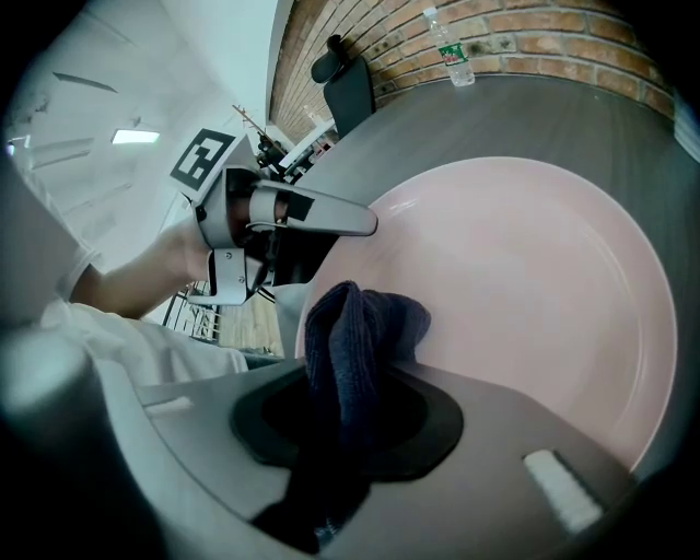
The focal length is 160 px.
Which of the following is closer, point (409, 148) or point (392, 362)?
point (392, 362)

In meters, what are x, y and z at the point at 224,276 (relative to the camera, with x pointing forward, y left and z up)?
(0.116, 0.103, -0.003)

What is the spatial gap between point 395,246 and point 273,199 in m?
0.11

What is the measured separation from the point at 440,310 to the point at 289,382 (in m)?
0.10

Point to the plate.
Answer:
(525,273)

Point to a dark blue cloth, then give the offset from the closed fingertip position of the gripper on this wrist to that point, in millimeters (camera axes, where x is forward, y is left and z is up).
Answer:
(354, 340), offset (-32, -9, 21)

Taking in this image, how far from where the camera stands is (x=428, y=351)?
0.337 ft

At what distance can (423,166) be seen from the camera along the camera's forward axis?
18.7 centimetres

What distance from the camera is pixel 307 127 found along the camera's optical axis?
1.62m

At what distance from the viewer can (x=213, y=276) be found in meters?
0.11

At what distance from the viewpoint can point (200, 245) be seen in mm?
101

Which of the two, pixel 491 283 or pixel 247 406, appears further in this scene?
pixel 491 283

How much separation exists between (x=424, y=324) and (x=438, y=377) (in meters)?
0.05

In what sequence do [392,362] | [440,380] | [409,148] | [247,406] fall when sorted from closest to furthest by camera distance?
[247,406] < [440,380] < [392,362] < [409,148]

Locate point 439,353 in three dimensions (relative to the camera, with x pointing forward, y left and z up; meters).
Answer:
(0.097, -0.059, -0.055)

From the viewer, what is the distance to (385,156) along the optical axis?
0.836 ft

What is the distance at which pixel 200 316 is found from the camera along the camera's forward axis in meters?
2.56

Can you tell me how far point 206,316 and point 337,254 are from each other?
3857 mm

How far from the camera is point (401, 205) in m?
0.14

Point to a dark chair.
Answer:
(347, 78)
